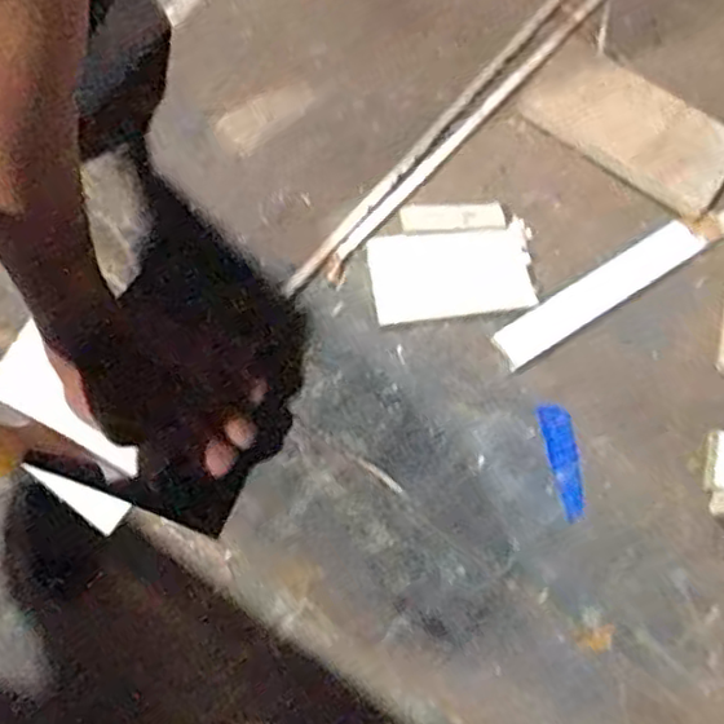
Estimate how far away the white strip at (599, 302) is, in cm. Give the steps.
Endpoints: (503, 355), (694, 232)
Real size ≈ 16.1 cm
Apparent size = √((694 − 503)² + (355 − 232)²) = 227 px
Focal length ≈ 780 px
Depth = focal length × real size ÷ apparent size = 780 × 16.1 ÷ 227 = 55.3 cm
